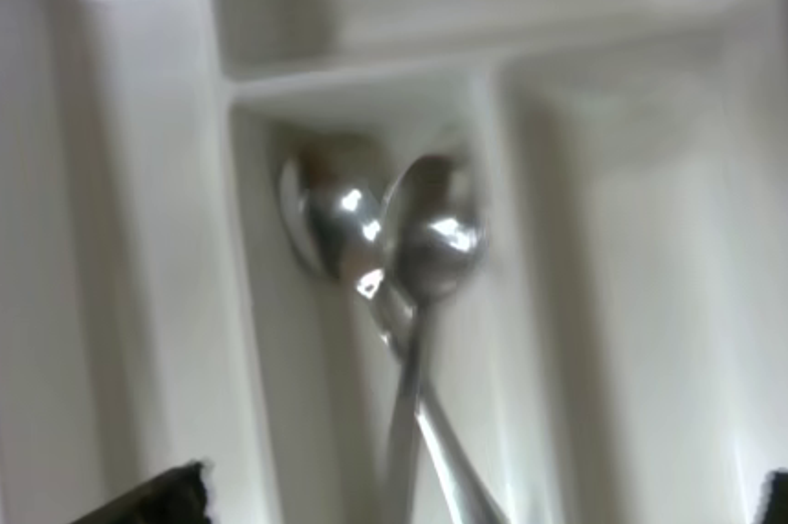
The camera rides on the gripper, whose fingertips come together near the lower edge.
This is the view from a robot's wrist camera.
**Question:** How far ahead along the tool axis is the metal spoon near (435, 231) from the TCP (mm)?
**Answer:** 173 millimetres

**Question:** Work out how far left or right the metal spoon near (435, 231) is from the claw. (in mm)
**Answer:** left: 21 millimetres

